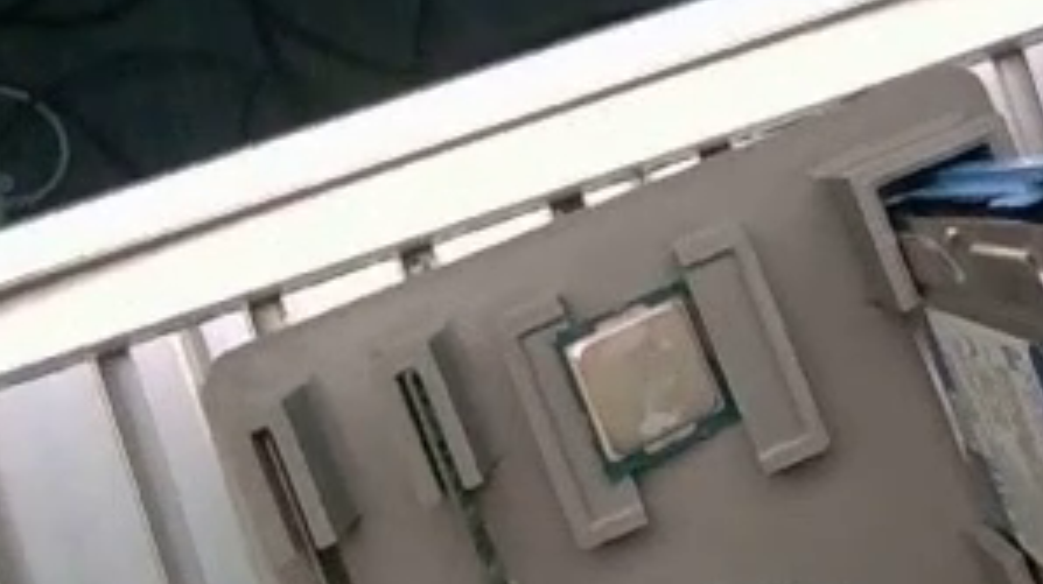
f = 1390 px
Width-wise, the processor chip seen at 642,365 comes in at 3.2 cm.
